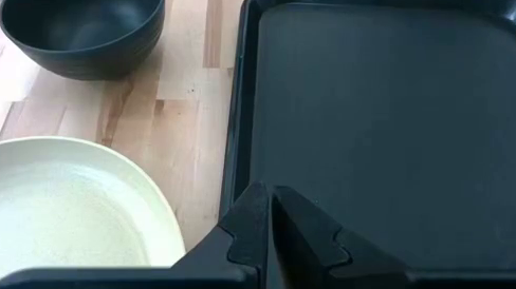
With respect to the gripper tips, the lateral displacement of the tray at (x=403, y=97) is 16 centimetres right.
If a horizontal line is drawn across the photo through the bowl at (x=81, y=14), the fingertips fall below it.
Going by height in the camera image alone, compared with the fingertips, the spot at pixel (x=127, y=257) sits lower.
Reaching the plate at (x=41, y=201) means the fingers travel 17 centimetres left, 9 centimetres down and 15 centimetres forward.
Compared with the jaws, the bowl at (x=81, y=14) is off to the left.
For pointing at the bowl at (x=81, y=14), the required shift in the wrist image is up.
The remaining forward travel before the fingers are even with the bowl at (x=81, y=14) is 32 centimetres.
